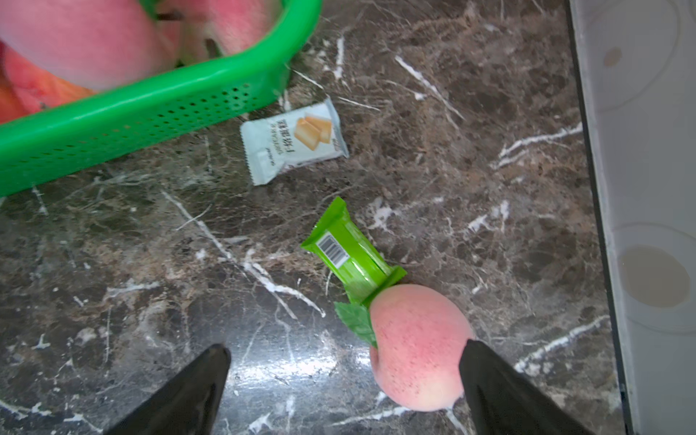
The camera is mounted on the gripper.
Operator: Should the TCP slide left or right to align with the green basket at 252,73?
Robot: Left.
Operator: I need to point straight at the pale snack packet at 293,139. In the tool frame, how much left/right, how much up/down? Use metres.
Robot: Left 0.047 metres, then up 0.049 metres.
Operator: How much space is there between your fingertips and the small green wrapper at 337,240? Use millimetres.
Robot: 111 millimetres.
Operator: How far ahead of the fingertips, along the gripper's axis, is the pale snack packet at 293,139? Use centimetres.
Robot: 14.9 centimetres.
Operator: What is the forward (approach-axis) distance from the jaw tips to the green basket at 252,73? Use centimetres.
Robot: 8.1 centimetres.
